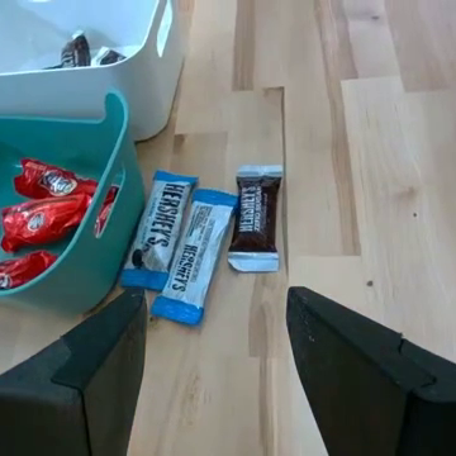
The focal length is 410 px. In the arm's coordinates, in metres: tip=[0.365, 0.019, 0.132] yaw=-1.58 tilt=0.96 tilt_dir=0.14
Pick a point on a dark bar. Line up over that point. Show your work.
Dark bar: pixel (256, 219)
Where the gripper would land: (256, 406)
Gap right in the image ≈ 0.013 m
Gap up in the image ≈ 0.110 m
Image right, in the arm's axes = (cos(yaw), sin(yaw)) = (cos(-1.58), sin(-1.58)) = (-0.009, -1.000)
Image up, in the arm's axes = (-sin(yaw), cos(yaw)) = (1.000, -0.009)
Move = gap right × image right + gap up × image up = 0.013 × (-0.009, -1.000) + 0.110 × (1.000, -0.009) = (0.110, -0.014) m
New position = tip + move = (0.365, 0.019) + (0.110, -0.014) = (0.475, 0.005) m
Distance to move = √(0.110² + (-0.014)²) = 0.111 m
Lined up before the move (within 0.02 m)? 0.111 ≥ 0.02, so no
